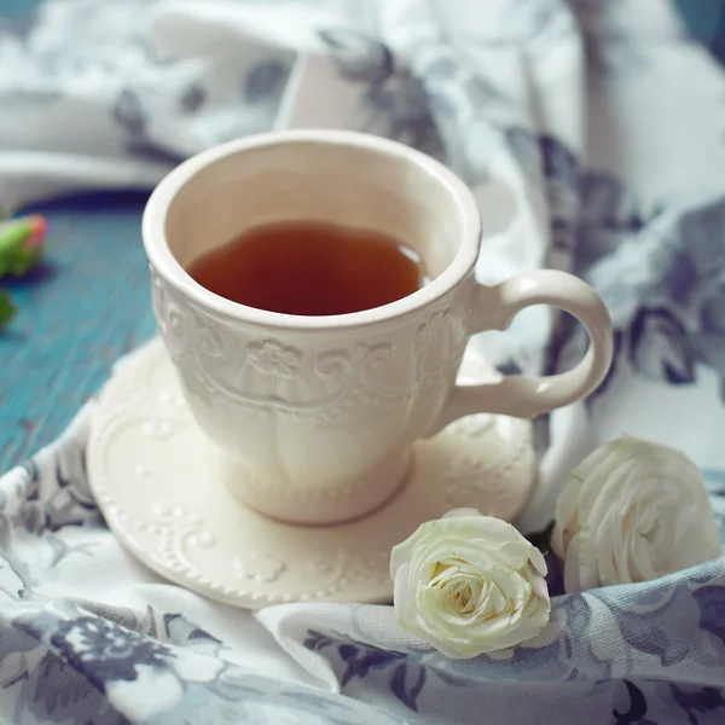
the camera and the dark brown tea at (x=311, y=270) more than 20 centimeters apart? Write 1 for yes and 0 for no.
Answer:
1
Can you tell how far the white rose at (x=632, y=516) is from the camera?
Answer:
around 40.4 centimeters
Compare the depth of point (x=41, y=29) and the cup rim at (x=294, y=320); which is closer to the camera?
Answer:
the cup rim at (x=294, y=320)
What's the depth to the white saucer at (x=254, y=543)?
Answer:
around 42.8 centimeters
So how far away from us is the white ceramic cup at (x=357, y=363) in this picture?
Answer:
around 38.5 centimeters
What's the range from the camera to the cup handle at (x=535, y=388)?
Answer:
around 42.7 centimeters
Say how far the white ceramic cup at (x=357, y=363) is from the dark brown tea at (x=311, y=270).
Answer:
around 8.6 centimeters
